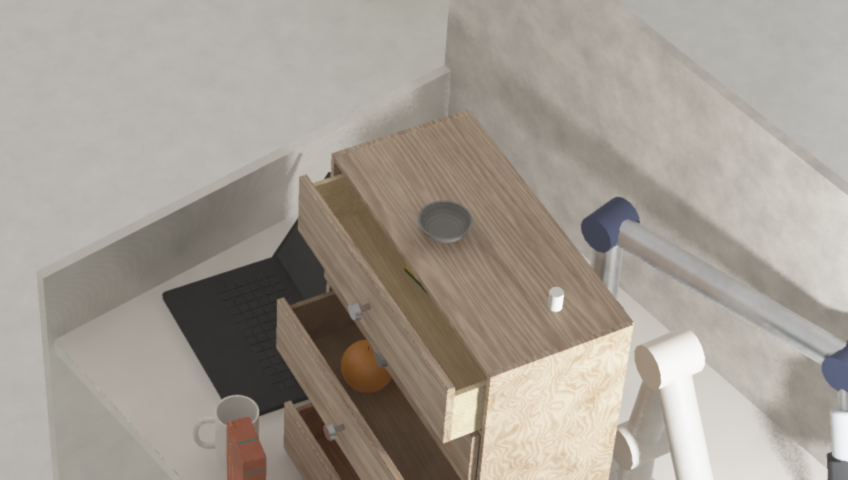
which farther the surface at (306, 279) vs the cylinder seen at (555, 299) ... The surface at (306, 279)
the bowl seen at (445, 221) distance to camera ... 3.7 metres
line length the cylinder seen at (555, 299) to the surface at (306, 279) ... 0.9 metres
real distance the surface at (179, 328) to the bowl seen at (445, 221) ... 0.8 metres
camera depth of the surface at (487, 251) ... 3.7 metres
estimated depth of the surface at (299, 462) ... 4.2 metres
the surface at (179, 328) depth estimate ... 4.4 metres
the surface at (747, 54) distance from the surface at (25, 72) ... 1.8 metres
